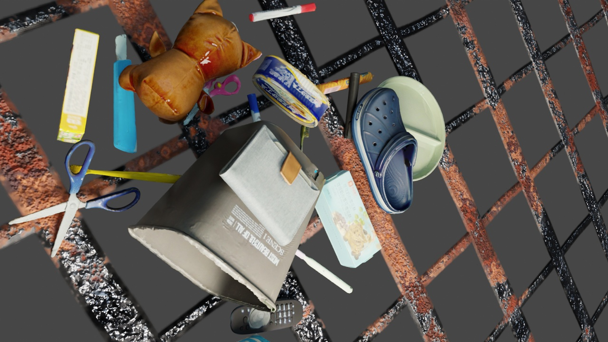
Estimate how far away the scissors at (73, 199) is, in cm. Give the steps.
Edges: (85, 139), (14, 224)
Physical size parallel to the image plane ≈ 15.4 cm
Size in pixels = √((85 - 14)² + (224 - 139)²) = 111 px
Focal length ≈ 440 px
Distance from the camera = focal length · physical size / size in pixels = 440 · 15.4 / 111 = 61.0 cm
